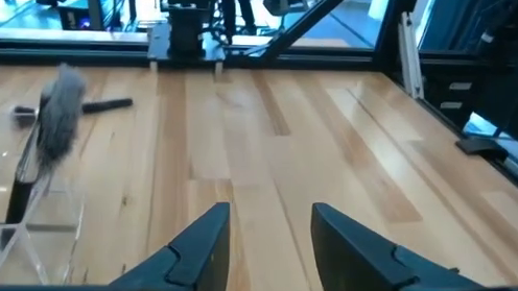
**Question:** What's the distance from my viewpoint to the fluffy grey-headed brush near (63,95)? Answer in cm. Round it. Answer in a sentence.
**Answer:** The fluffy grey-headed brush near (63,95) is at a depth of 20 centimeters.

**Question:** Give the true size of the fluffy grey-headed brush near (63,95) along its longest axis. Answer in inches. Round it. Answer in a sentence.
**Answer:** The actual length of the fluffy grey-headed brush near (63,95) is close to 3 inches.

